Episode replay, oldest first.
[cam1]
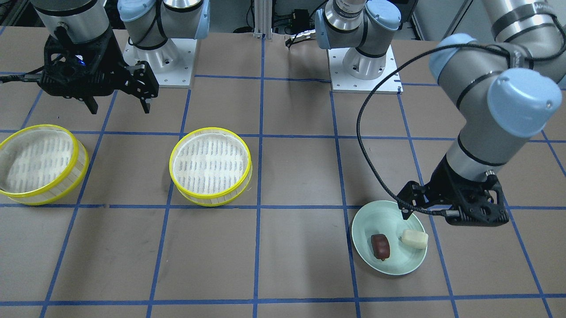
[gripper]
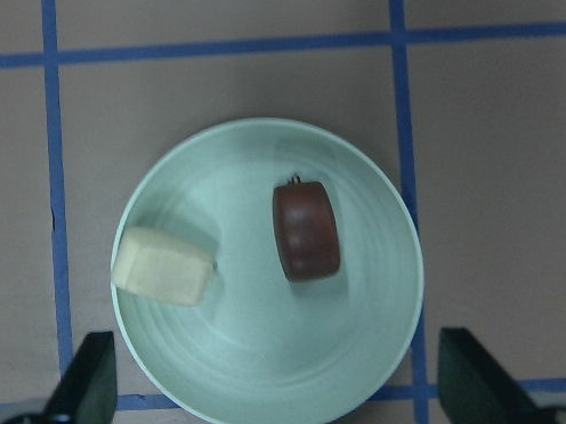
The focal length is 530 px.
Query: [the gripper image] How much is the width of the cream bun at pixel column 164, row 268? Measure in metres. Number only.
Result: 0.040
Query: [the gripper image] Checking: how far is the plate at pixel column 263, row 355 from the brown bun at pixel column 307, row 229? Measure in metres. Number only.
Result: 0.104
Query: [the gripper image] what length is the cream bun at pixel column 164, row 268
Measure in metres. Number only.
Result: 0.059
